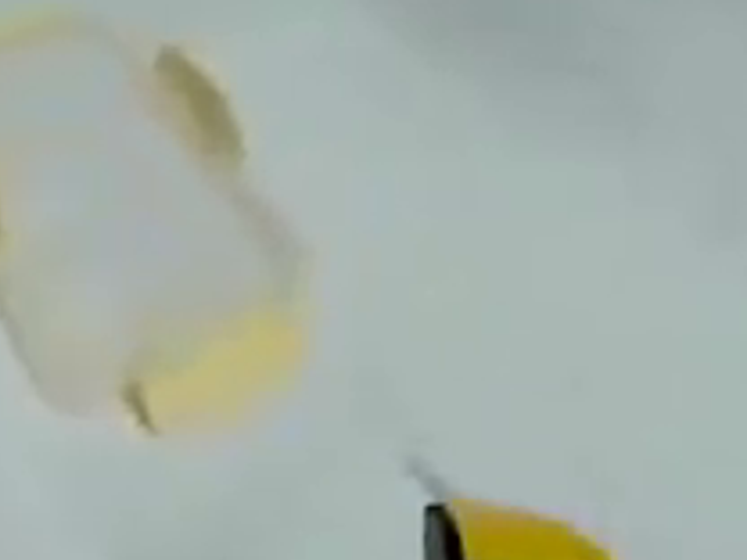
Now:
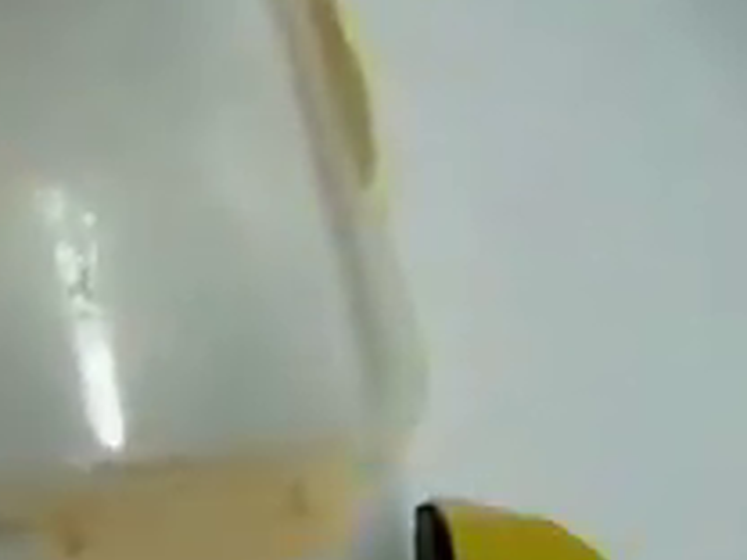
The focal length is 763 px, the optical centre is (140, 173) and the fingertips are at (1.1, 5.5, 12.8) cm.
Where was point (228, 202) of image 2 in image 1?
[156, 202]
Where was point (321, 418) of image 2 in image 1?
[252, 294]
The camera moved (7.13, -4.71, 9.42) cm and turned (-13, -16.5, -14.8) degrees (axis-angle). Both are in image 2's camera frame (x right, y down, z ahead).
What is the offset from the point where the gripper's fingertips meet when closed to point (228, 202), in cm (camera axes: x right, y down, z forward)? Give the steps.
Match in image 1: (156, 202)
Lens distortion: small
Corrected for the turn = (156, 202) rotated by (13, 16.5, 14.8) degrees = (399, 58)
Shift in x = 399 - 228 = 171 px
Pixels from centre = 399 - 140 = 259 px
Depth = (focal length · move right - pixels from centre · move ahead) / shift = (763 · 7.13 - 259 · 9.42) / 171 = (5440.19 - 2439.78) / 171 = 3000.41 / 171 = 17.5 cm
Right of the camera = (x - centre x) · depth / focal length = (228 - 140) · 17.5 / 763 = 2.0 cm
Down from the camera = (y - centre y) · depth / focal length = (202 - 173) · 17.5 / 763 = 0.7 cm
Offset = (right, down, depth) - fingertips = (2.0, 0.7, 17.5) - (1.1, 5.5, 12.8) = (0.9, -4.8, 4.7) cm
Between the fingers? no
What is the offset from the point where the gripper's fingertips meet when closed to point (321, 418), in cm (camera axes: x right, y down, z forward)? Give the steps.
Match in image 1: (252, 294)
Lens distortion: noticeable, but triangulation still works here
Corrected for the turn = (252, 294) rotated by (13, 16.5, 14.8) degrees = (473, 179)
Shift in y = 179 - 418 = -239 px
Pixels from centre = 179 - 173 = 6 px
Depth = (focal length · move down - pixels from centre · move ahead) / shift = (763 · (-4.71) - 6 · 9.42) / (-239) = (-3593.73 - 56.52) / (-239) = -3650.25 / (-239) = 15.3 cm
Right of the camera ≈ 3.8 cm
Down from the camera ≈ 5.2 cm
Offset = (right, down, depth) - fingertips = (3.8, 5.2, 15.3) - (1.1, 5.5, 12.8) = (2.7, -0.3, 2.5) cm
Between the fingers? no
